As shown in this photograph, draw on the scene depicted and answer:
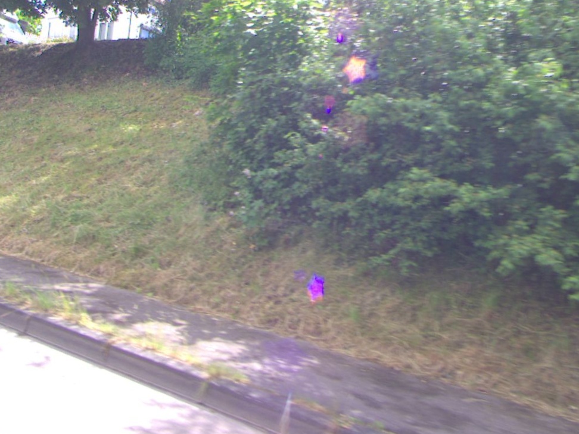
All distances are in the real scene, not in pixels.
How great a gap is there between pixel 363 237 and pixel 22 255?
4.58 meters

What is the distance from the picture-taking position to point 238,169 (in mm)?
7954

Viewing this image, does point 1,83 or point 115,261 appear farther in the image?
point 1,83

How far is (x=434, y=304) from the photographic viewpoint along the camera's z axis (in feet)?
17.8

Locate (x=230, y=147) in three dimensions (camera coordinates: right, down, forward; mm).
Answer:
(-761, -880, 7661)

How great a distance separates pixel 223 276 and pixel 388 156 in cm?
219

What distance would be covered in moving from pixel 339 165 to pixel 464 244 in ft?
5.13

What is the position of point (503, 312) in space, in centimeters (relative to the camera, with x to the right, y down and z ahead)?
(191, 82, 520)

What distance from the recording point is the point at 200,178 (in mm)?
7958

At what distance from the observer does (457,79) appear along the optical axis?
5218 millimetres

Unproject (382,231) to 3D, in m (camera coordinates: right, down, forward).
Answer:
(1.04, 0.16, 6.53)

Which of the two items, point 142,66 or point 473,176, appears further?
point 142,66

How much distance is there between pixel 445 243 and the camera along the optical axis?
6.06 meters

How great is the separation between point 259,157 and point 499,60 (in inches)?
127

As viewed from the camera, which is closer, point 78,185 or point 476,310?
point 476,310

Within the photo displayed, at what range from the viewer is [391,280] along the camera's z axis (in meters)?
5.88

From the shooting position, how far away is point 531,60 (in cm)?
470

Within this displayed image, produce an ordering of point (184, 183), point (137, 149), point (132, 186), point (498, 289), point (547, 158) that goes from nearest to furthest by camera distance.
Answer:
1. point (547, 158)
2. point (498, 289)
3. point (184, 183)
4. point (132, 186)
5. point (137, 149)

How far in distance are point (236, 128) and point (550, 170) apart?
4207mm

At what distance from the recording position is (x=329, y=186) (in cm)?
715

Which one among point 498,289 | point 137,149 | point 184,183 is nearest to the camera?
point 498,289

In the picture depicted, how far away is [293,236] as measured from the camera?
22.3 ft

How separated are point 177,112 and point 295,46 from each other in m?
5.69
